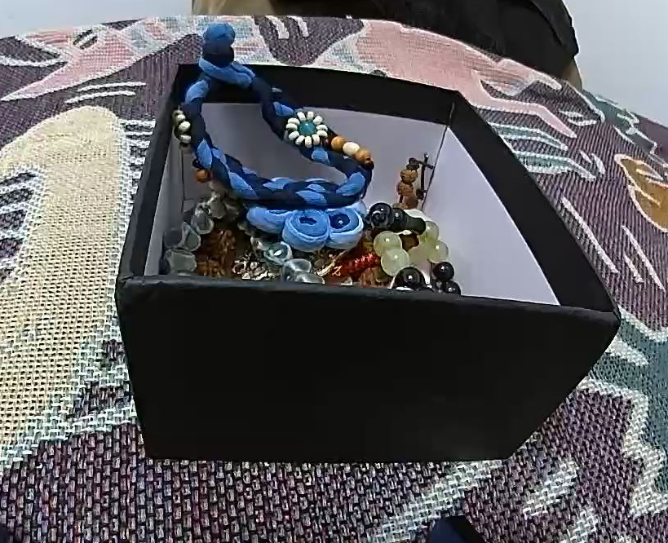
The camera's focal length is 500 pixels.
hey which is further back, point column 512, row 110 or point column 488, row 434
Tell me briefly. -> Point column 512, row 110 is the farther one.
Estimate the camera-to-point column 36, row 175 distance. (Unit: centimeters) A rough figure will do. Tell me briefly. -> About 20 cm.
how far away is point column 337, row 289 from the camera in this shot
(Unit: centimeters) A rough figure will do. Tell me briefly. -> Depth: 8 cm.
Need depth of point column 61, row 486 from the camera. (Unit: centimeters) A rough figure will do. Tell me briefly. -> Close to 10 cm.
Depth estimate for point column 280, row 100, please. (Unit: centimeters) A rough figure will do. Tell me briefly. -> About 17 cm from the camera.
